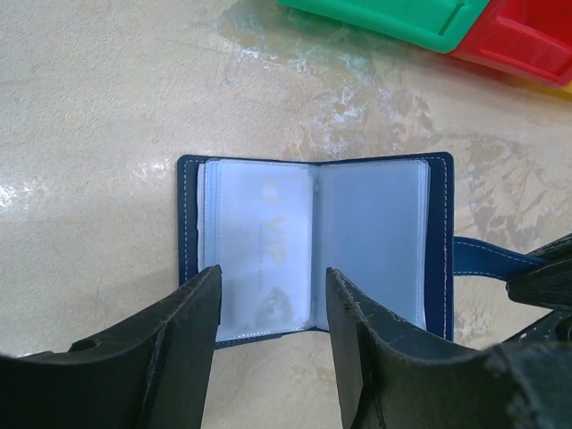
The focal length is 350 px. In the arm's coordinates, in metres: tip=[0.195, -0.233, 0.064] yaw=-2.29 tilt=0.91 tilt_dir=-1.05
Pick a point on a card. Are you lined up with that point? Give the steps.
Card: at (267, 249)
Going straight down, the gripper lands at: (247, 264)
Error right in the image ≈ 0.011 m
Error up in the image ≈ 0.007 m
Image right, in the arm's axes = (cos(yaw), sin(yaw)) = (cos(-2.29), sin(-2.29)) = (-0.659, -0.752)
Image up, in the arm's axes = (-sin(yaw), cos(yaw)) = (0.752, -0.659)
Move = error right × image right + error up × image up = 0.011 × (-0.659, -0.752) + 0.007 × (0.752, -0.659) = (-0.002, -0.013) m
New position = tip + move = (0.195, -0.233) + (-0.002, -0.013) = (0.193, -0.246) m
Distance to move = √((-0.002)² + (-0.013)²) = 0.013 m
Lined up (within 0.02 m)? 0.013 < 0.02, so yes
